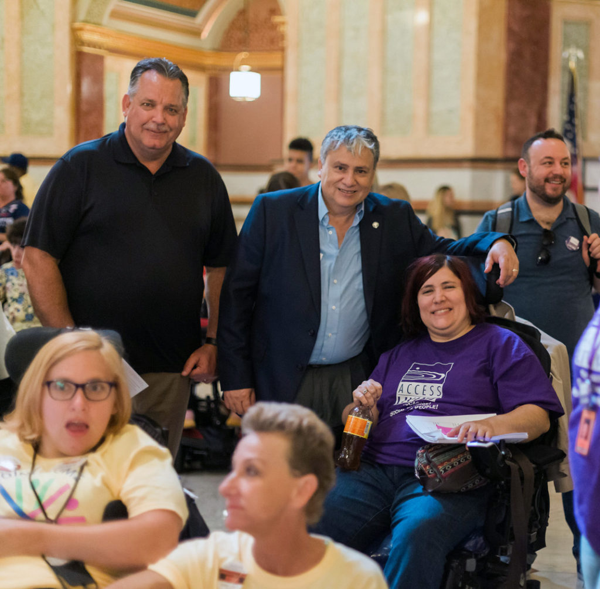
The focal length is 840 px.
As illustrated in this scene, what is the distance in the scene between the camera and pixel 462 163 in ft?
30.6

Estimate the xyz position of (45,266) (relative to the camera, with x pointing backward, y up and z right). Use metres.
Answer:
(-2.85, 0.09, -0.86)

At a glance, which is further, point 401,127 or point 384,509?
point 401,127

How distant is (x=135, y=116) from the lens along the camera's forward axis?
112 inches

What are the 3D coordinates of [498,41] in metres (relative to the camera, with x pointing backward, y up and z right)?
(-9.28, 2.78, 2.18)

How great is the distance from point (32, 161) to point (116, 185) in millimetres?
9082

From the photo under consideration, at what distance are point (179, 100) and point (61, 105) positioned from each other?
911cm

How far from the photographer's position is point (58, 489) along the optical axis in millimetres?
1964

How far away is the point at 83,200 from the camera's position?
9.46ft

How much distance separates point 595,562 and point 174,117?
193 centimetres

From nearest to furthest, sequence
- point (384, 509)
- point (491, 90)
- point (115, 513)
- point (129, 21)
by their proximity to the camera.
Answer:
point (115, 513) → point (384, 509) → point (491, 90) → point (129, 21)

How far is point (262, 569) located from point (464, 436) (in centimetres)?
113

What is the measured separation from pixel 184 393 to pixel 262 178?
1083 cm

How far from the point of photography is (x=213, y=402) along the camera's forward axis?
548 centimetres

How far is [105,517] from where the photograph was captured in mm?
1918

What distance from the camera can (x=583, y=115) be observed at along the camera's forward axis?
10.1m

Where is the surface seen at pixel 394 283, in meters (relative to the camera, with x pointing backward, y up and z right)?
(-3.11, 0.04, 0.35)

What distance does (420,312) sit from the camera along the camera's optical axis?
2998mm

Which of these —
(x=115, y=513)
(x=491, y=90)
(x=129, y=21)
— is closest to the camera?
(x=115, y=513)

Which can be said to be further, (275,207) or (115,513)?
(275,207)

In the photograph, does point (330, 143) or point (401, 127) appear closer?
point (330, 143)

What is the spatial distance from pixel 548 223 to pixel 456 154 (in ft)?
18.8

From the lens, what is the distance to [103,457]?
2.02m
